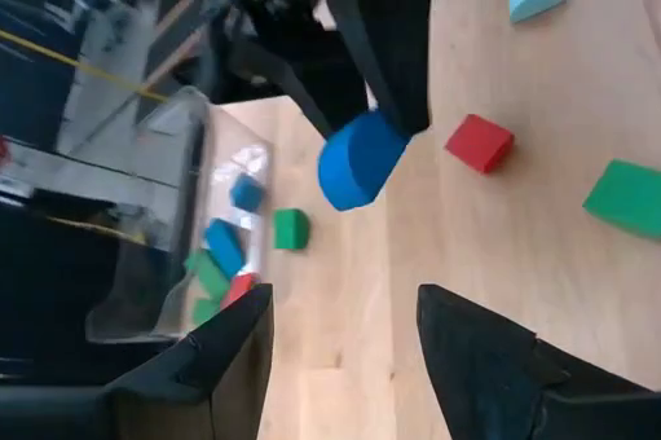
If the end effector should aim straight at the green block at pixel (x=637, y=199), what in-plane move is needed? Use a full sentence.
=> The sideways and vertical offset from the gripper's axis to the green block at pixel (x=637, y=199) is 0.155 m right and 0.002 m up.
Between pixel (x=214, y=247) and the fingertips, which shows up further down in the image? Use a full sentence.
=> The fingertips are further down in the image.
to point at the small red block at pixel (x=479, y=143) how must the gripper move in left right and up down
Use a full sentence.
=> Lining up the fingers on the small red block at pixel (x=479, y=143) means moving them 0.105 m right and 0.020 m up.
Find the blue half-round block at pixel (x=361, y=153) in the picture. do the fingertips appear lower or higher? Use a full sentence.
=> In the picture, the fingertips appear lower than the blue half-round block at pixel (x=361, y=153).
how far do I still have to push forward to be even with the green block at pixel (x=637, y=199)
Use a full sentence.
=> For the fingertips to be even with the green block at pixel (x=637, y=199), the arm must advance 0.106 m.
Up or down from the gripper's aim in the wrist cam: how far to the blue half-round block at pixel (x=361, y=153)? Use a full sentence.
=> The TCP, moving up or down in the tool frame to center on the blue half-round block at pixel (x=361, y=153), needs to go 0.033 m up.
